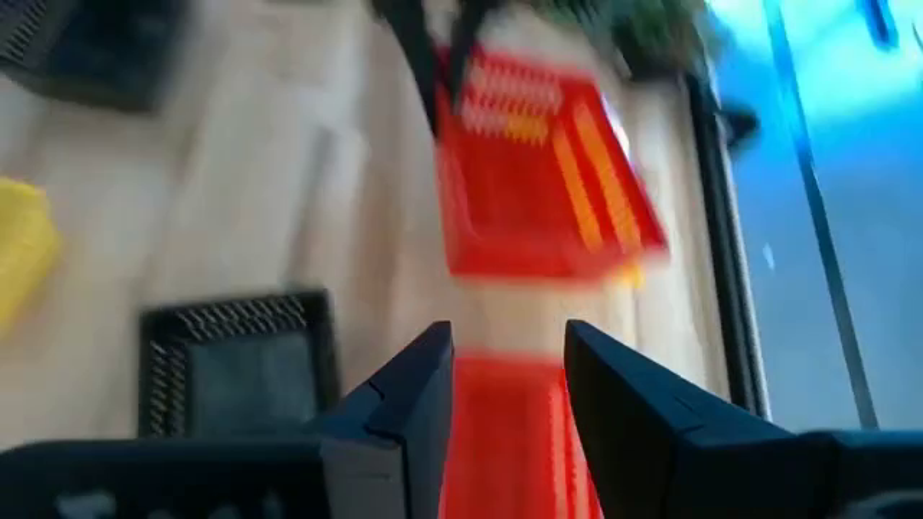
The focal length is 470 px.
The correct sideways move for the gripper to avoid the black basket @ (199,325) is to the right.
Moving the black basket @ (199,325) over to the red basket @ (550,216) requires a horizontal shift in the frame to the right.
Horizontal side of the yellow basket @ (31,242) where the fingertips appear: right
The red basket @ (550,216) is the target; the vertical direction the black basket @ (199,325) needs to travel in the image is up.
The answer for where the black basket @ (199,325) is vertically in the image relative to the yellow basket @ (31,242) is down.
